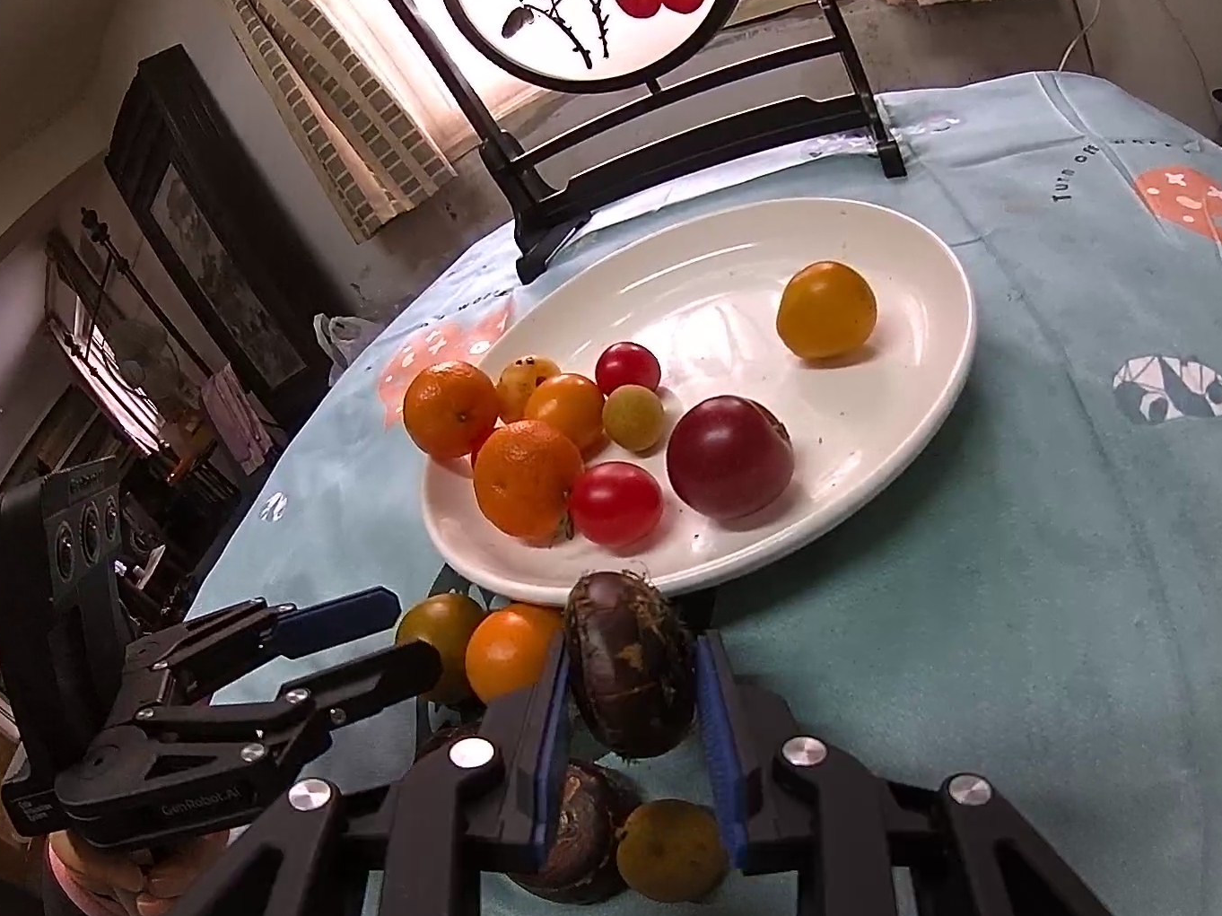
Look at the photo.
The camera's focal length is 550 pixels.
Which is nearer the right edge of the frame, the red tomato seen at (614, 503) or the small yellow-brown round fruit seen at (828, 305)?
The small yellow-brown round fruit.
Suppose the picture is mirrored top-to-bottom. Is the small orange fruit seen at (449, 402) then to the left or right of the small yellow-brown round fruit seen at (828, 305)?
Left.
